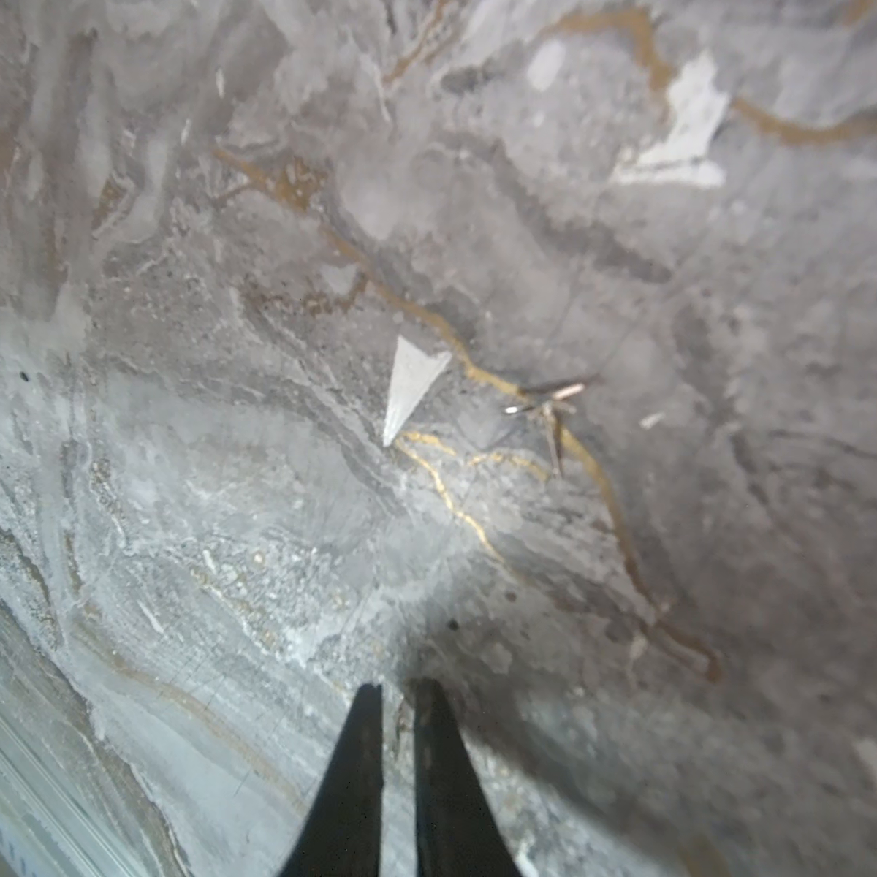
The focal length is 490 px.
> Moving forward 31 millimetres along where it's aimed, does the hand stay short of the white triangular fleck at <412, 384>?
No
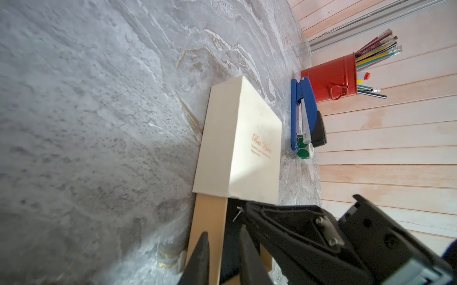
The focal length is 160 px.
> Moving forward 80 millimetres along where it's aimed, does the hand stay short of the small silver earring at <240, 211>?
No
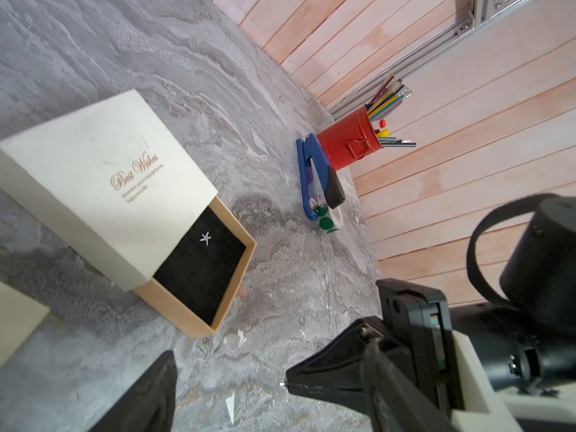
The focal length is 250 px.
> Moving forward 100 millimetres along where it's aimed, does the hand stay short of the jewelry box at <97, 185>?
No
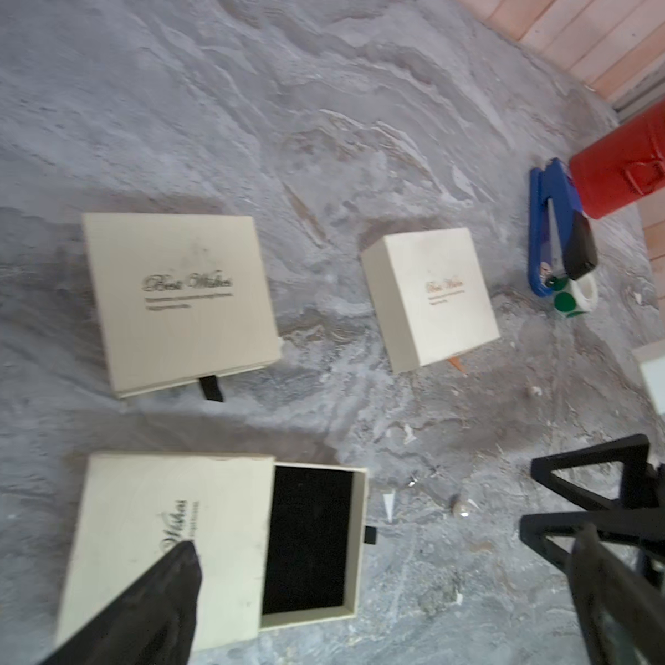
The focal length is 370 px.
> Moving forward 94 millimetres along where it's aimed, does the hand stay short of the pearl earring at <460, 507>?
Yes
